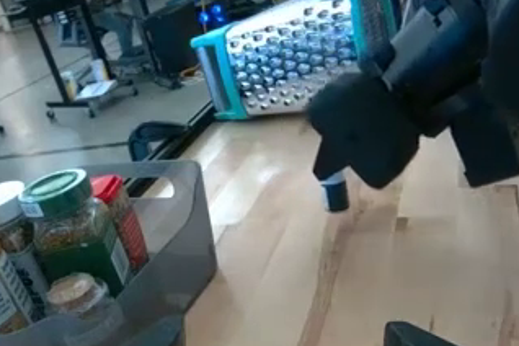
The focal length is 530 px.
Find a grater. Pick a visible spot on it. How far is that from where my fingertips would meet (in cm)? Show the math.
Where the fingertips would meet: at (287, 341), depth ≈ 11.0 cm
Grater: at (271, 57), depth ≈ 61.7 cm
Ahead = object depth - fingertip depth = 61.7 - 11.0 = 50.7 cm
Right of the fingertips ≈ 2.9 cm
Down from the fingertips ≈ -24.2 cm
Straight-line distance = √(ahead² + right² + down²) = √(50.7² + 2.9² + (-24.2)²) = 56.3 cm
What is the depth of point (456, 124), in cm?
31.7
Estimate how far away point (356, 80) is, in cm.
28.1
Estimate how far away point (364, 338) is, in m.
0.312
